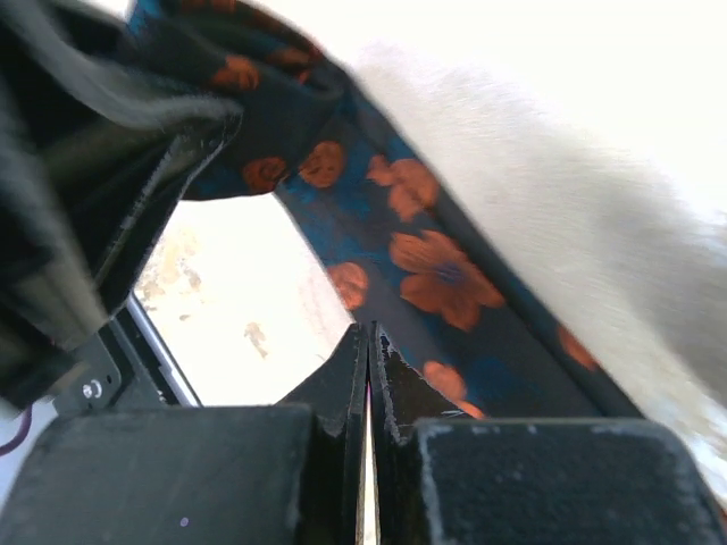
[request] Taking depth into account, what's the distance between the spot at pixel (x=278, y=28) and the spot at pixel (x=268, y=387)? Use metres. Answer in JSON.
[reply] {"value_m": 0.175}
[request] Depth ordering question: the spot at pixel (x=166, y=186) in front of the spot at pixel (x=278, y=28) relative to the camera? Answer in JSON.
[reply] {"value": true}
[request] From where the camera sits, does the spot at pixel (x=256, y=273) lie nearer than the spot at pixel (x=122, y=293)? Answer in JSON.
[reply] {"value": false}
